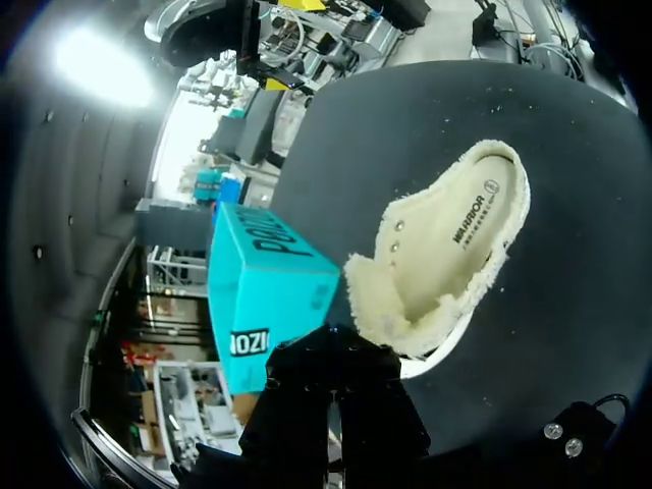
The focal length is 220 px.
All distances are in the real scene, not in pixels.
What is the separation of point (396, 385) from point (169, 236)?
186.4 centimetres

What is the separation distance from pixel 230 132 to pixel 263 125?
1.046 meters

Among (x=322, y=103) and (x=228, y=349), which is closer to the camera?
(x=228, y=349)

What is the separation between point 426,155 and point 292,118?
286.0cm

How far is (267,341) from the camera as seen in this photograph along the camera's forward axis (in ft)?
1.014

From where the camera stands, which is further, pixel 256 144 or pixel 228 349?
pixel 256 144

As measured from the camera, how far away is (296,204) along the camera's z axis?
1.633ft

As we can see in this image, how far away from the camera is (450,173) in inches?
6.23

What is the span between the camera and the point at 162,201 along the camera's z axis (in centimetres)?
132.1

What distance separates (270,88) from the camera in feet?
0.575

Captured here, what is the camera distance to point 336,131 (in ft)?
1.344

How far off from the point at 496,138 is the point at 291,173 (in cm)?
49.3

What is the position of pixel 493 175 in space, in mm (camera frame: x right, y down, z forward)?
(146, -68, 146)

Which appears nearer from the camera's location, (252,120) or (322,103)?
(322,103)

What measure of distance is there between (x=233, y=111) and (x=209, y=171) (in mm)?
1004

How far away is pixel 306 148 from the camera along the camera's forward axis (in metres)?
0.507

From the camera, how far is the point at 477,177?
158mm

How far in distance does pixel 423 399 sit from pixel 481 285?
18.5 centimetres

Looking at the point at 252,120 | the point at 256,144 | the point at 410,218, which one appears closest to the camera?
the point at 410,218

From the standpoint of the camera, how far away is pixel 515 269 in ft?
0.484

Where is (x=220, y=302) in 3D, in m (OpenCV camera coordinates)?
(-0.325, 0.150, 0.556)

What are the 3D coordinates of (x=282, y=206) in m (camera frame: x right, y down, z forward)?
(-0.133, -0.119, 0.562)

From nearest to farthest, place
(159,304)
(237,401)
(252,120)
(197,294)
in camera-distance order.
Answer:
(237,401) < (252,120) < (159,304) < (197,294)
